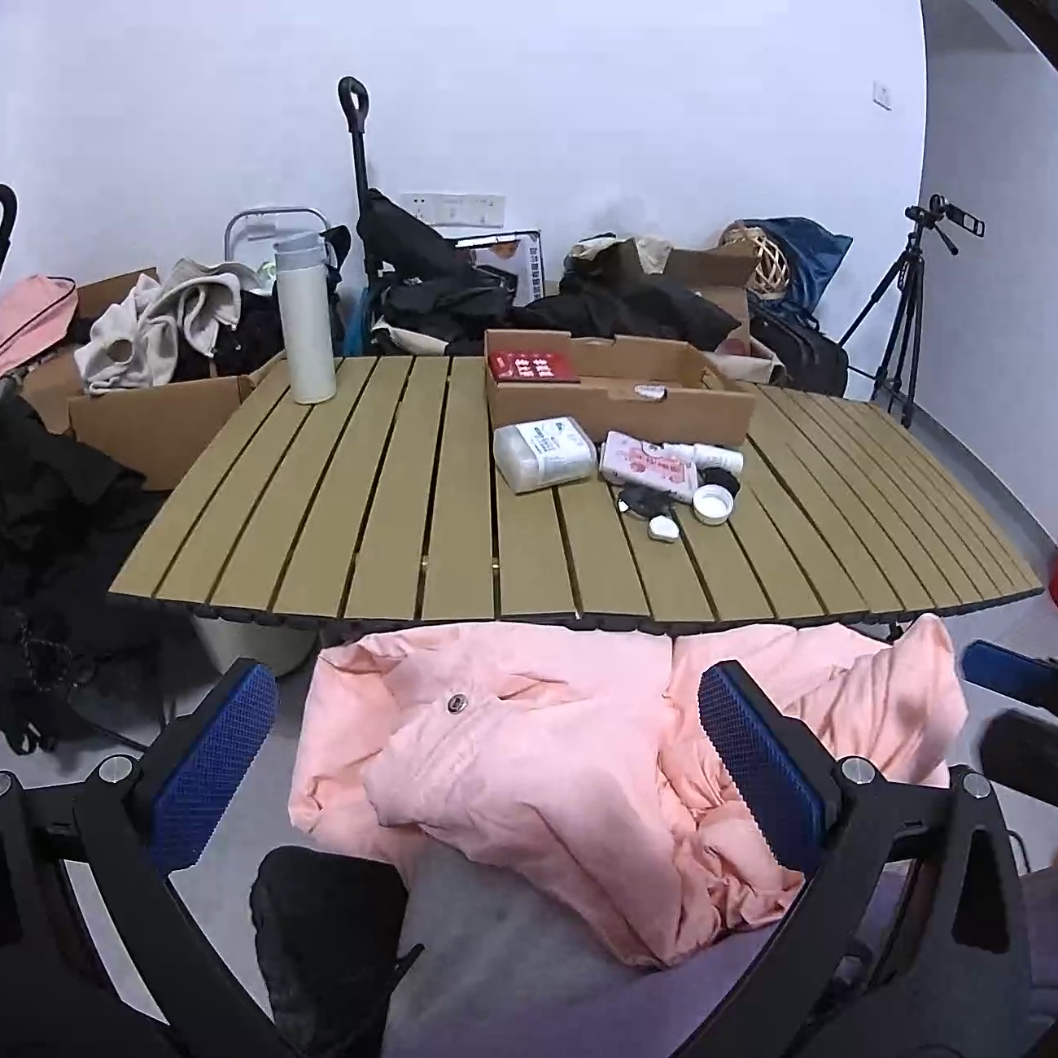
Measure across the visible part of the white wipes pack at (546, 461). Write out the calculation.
Real size ≈ 6.5 cm
Opposite edges: (538, 420), (552, 486)
Apparent size = √((552 − 538)² + (486 − 420)²) = 67 px
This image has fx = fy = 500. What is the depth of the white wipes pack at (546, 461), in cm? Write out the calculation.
Depth = focal length × real size / apparent size = 500 × 6.5 / 67 = 48.5 cm
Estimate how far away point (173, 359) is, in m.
0.698
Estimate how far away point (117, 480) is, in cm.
64.3
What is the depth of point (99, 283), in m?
0.991
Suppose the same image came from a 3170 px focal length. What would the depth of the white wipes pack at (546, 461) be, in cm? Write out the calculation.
Depth = focal length × real size / apparent size = 3170 × 6.5 / 67 = 307.5 cm
